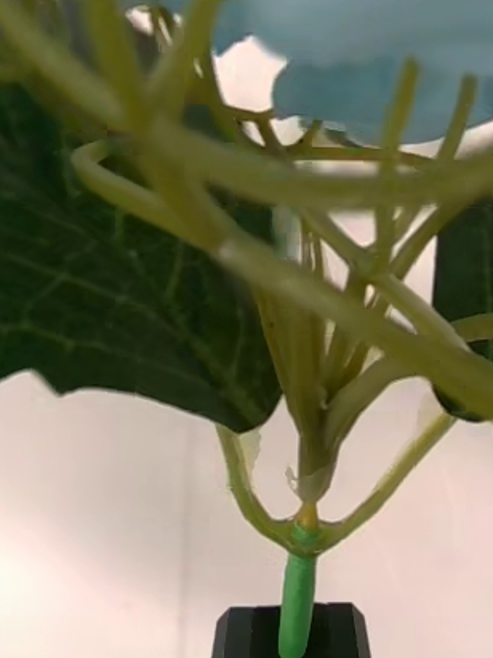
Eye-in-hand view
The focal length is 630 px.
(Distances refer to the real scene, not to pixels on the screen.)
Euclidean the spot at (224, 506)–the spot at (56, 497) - 11 cm.
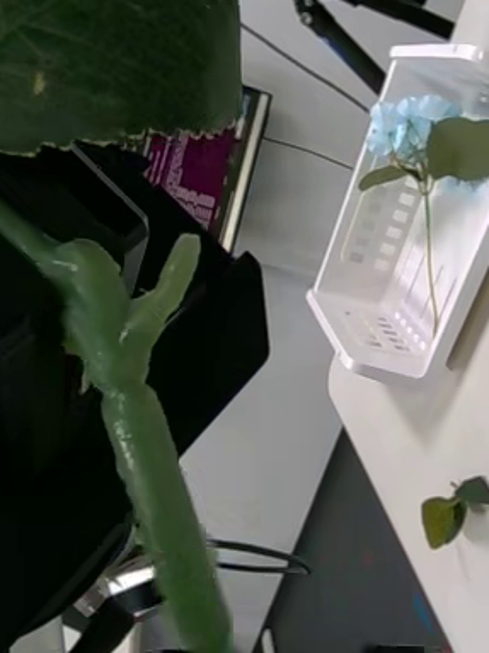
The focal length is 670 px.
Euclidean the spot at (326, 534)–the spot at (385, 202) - 222 cm.
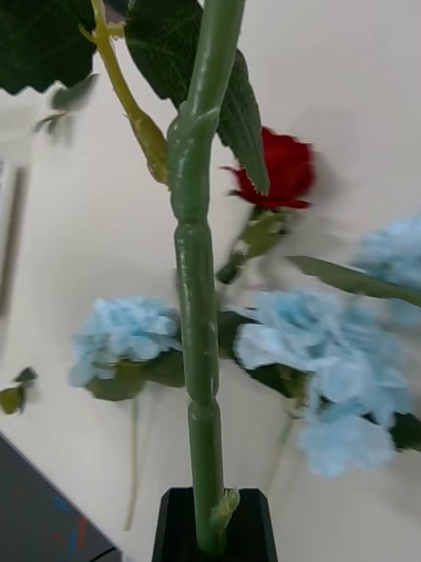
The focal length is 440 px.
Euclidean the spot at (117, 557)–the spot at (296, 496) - 167 cm.
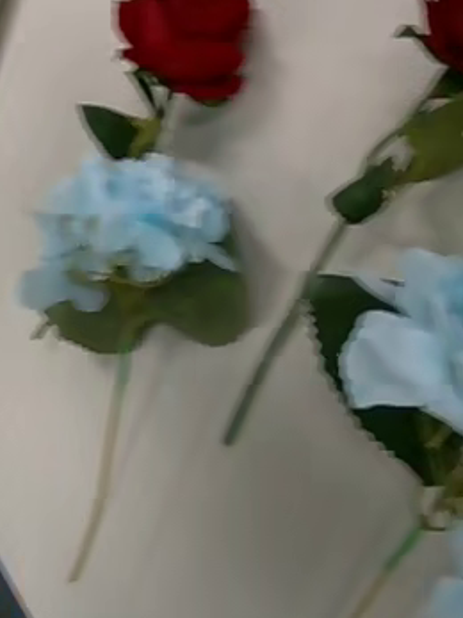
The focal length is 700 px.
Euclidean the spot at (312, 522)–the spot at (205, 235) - 17 cm.
